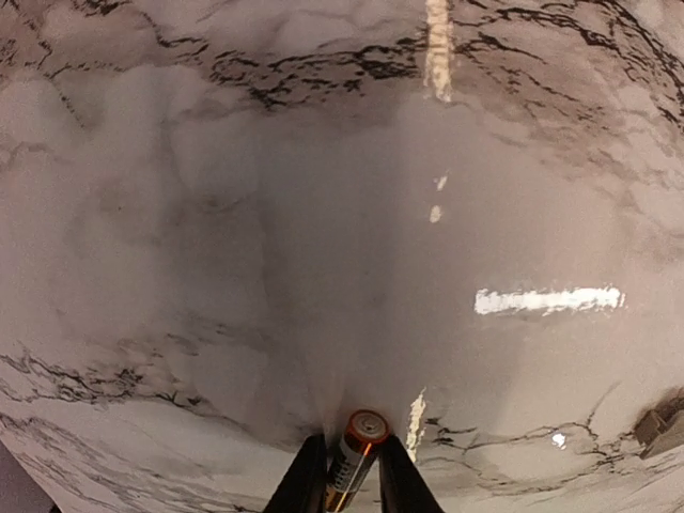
| the surface at (x=114, y=497) to the surface at (x=496, y=265) straight line | 20.4 cm |
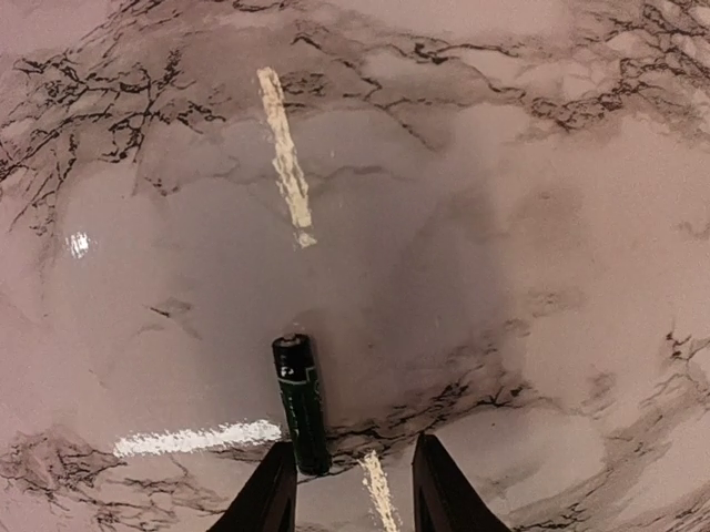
| the surface at (x=549, y=145) to the surface at (x=546, y=484) straight line | 11.6 cm |
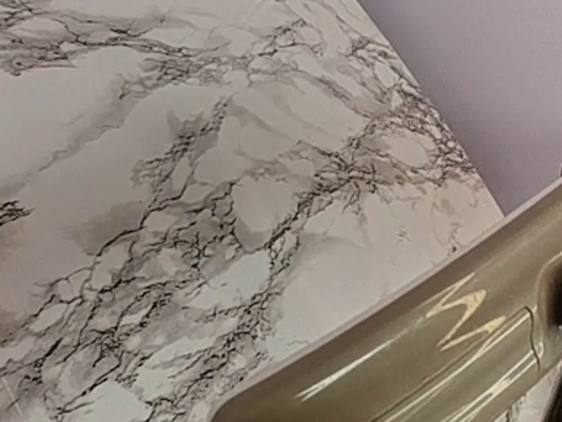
| the surface at (x=355, y=383) to the surface at (x=542, y=339) straight line | 5.4 cm |
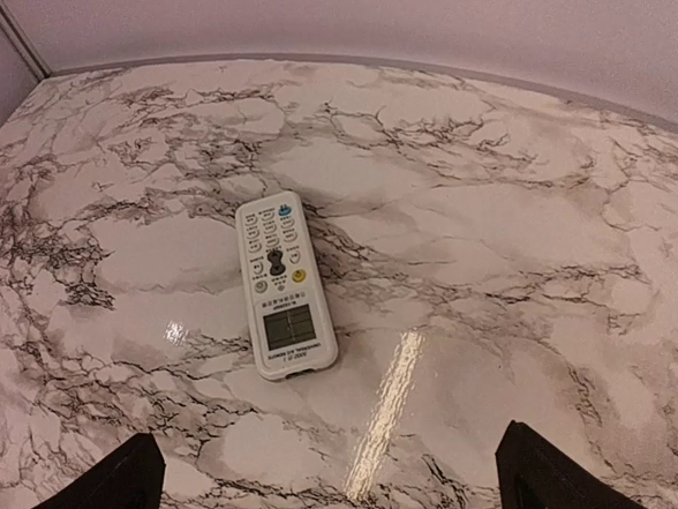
| the surface at (x=339, y=184) to the surface at (x=49, y=444) straight line | 31.6 cm |
